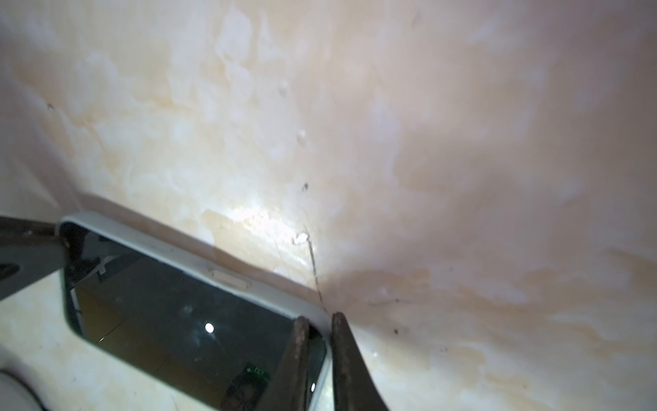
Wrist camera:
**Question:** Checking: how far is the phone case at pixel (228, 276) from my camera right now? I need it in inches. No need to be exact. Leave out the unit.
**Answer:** 4

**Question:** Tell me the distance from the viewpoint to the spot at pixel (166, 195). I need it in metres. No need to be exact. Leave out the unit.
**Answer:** 0.11

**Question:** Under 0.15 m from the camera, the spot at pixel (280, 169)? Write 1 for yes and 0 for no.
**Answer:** 1

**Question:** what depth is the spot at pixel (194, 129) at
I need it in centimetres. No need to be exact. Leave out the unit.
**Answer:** 10

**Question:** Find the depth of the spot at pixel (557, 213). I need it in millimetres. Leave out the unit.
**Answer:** 74

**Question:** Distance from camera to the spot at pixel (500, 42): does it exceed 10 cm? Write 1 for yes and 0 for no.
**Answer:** 0

